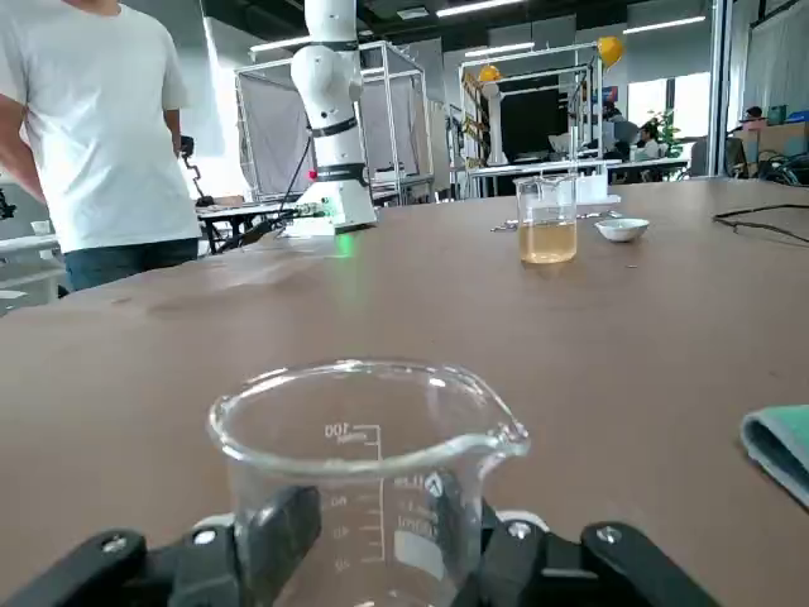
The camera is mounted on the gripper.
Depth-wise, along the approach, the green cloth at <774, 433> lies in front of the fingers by 3.1 centimeters.
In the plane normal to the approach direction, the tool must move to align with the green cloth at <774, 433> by 14.9 centimeters right and 0.2 centimeters up.
